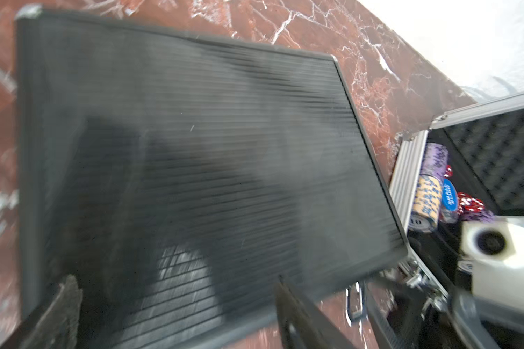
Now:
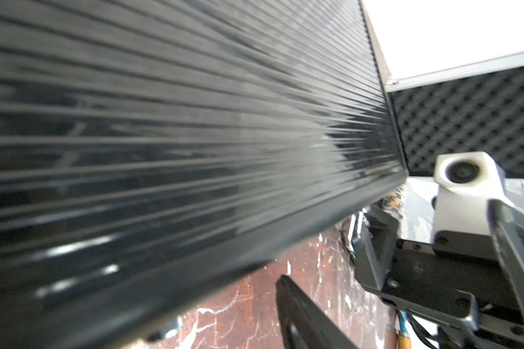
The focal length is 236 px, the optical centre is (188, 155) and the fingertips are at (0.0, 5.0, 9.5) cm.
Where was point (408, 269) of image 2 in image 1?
[436, 347]
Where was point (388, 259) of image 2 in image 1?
[415, 335]
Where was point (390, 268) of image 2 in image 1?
[418, 343]
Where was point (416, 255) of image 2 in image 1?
[448, 333]
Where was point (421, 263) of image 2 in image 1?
[450, 342]
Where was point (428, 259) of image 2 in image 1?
[455, 339]
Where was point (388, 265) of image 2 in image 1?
[414, 341]
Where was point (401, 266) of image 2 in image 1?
[429, 343]
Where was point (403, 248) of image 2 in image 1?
[438, 322]
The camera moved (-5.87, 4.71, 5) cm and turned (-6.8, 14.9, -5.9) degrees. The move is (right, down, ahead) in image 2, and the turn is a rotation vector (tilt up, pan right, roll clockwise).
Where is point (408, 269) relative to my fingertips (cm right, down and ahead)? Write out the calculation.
Match in image 1: (436, 347)
Lens distortion: small
Corrected for the turn = (436, 347) rotated by (6.8, -14.9, 5.9) degrees = (307, 292)
Disparity in x = 307 − 408 = -101 px
Pixels from centre = 307 − 188 = 119 px
Depth = (focal length × move right − pixels from centre × move ahead) / disparity = (236 × (-5.87) − 119 × 5) / (-101) = (-1385.32 − 595) / (-101) = -1980.32 / (-101) = 19.6 cm
Right of the camera ≈ 18.4 cm
Down from the camera ≈ 8.9 cm
From the fingertips = (right, down, depth) − fingertips = (18.4, 8.9, 19.6) − (0.0, 5.0, 9.5) = (18.4, 3.9, 10.1) cm
Between the fingers? no
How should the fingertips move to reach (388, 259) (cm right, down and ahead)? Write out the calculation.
Match in image 1: (415, 335)
Lens distortion: small
Corrected for the turn = (415, 335) rotated by (6.8, -14.9, 5.9) degrees = (295, 284)
Disparity in x = 295 − 388 = -93 px
Pixels from centre = 295 − 188 = 107 px
Depth = (focal length × move right − pixels from centre × move ahead) / disparity = (236 × (-5.87) − 107 × 5) / (-93) = (-1385.32 − 535) / (-93) = -1920.32 / (-93) = 20.6 cm
Right of the camera ≈ 17.6 cm
Down from the camera ≈ 8.5 cm
From the fingertips = (right, down, depth) − fingertips = (17.6, 8.5, 20.6) − (0.0, 5.0, 9.5) = (17.6, 3.5, 11.1) cm
Between the fingers? no
